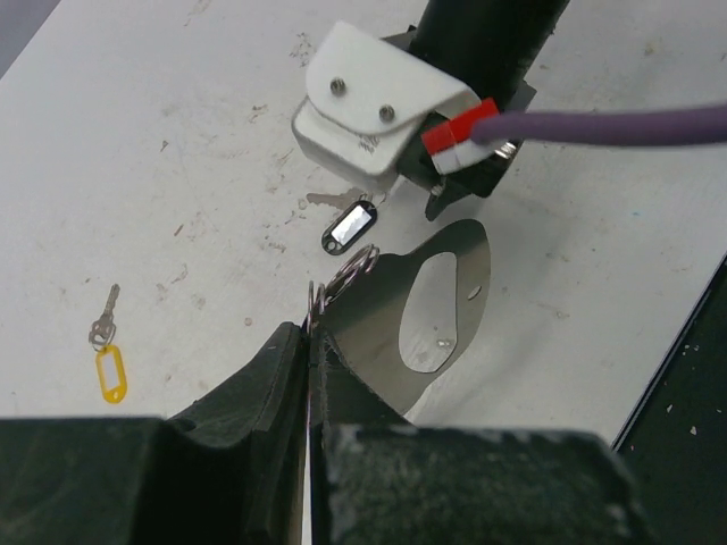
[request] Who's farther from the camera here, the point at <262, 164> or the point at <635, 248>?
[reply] point at <262, 164>
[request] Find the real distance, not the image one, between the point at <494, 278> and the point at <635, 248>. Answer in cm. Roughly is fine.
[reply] 8
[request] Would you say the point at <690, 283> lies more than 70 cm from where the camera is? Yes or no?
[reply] No
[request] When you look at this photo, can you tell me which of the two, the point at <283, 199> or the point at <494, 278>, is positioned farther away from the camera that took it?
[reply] point at <283, 199>
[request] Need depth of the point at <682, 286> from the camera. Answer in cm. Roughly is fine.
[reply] 30
